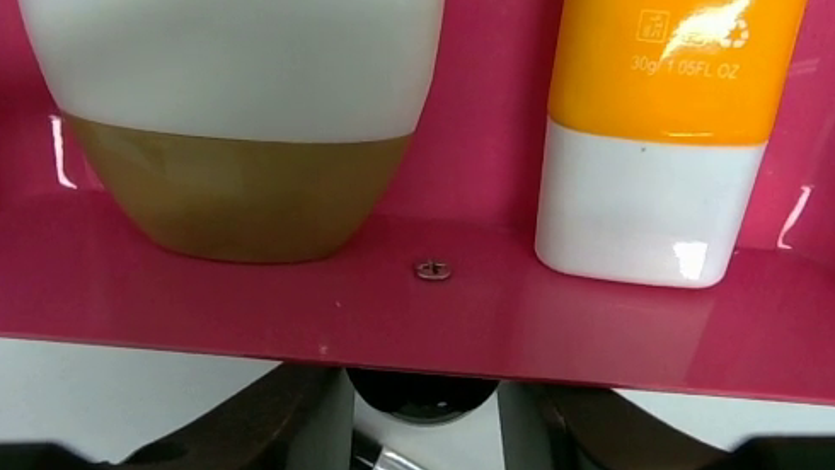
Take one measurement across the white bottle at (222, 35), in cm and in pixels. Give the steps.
Actual size ≈ 5.7 cm
Edges: (29, 35), (438, 35)
Apparent size = 438 - 29 = 409 px
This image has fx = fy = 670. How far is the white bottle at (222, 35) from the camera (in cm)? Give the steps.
Distance from the camera = focal length · actual size / apparent size = 670 · 5.7 / 409 = 9.3 cm
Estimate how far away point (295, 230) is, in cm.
11.0
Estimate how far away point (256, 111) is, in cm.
9.5
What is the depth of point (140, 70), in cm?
9.2
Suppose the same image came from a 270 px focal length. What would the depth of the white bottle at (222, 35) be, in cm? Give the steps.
Distance from the camera = focal length · actual size / apparent size = 270 · 5.7 / 409 = 3.8 cm
